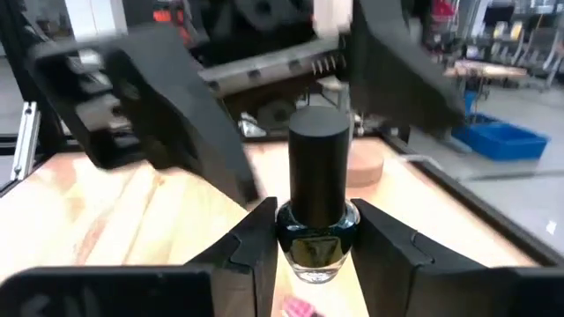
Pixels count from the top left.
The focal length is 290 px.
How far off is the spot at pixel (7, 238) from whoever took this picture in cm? 35.8 centimetres
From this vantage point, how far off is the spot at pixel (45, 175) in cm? 50.3 centimetres
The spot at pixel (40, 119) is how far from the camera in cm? 54.3 centimetres
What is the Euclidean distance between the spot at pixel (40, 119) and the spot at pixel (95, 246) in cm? 35.8 centimetres
